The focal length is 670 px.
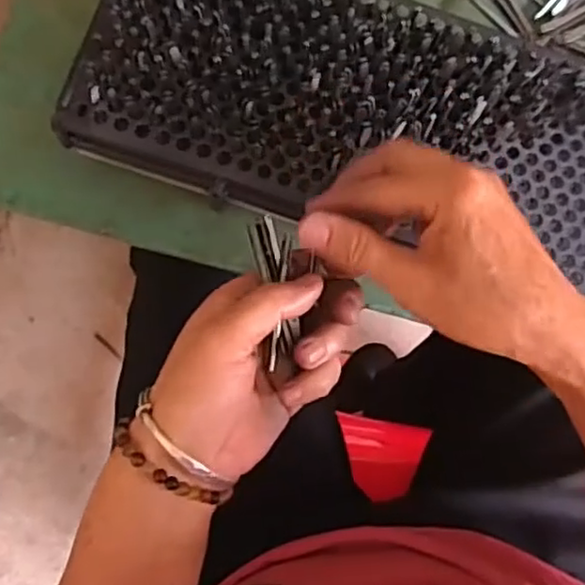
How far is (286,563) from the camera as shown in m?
0.409

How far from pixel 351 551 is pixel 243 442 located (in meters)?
0.135

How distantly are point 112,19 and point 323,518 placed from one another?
0.375m

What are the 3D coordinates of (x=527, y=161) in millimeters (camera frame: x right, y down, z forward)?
(140, -79, 386)

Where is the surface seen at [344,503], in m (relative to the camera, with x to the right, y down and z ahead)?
(0.041, 0.157, 0.518)

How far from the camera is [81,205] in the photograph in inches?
16.43

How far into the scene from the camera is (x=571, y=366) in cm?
27.5

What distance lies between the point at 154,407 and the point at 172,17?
0.683ft

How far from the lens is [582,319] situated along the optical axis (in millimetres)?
277

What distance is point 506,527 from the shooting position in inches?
18.41

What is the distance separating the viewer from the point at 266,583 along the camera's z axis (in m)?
0.401

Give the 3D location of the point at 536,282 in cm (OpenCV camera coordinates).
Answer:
(10.2, -0.5, 27.5)

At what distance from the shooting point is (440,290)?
282mm

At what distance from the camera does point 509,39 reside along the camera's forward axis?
383 mm

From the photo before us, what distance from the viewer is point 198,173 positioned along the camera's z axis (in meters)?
0.368
